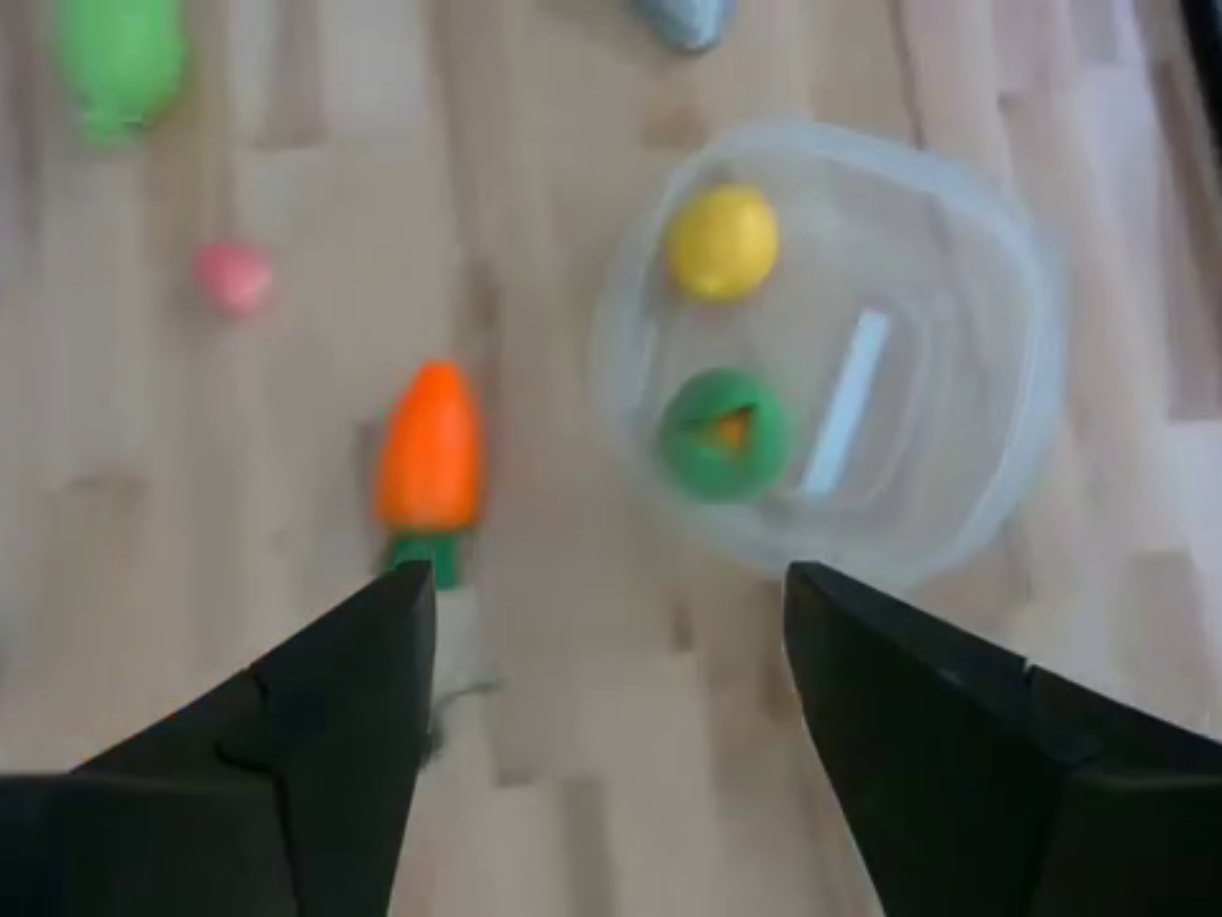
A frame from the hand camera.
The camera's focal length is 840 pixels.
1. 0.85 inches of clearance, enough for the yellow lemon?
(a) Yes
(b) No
(b) No
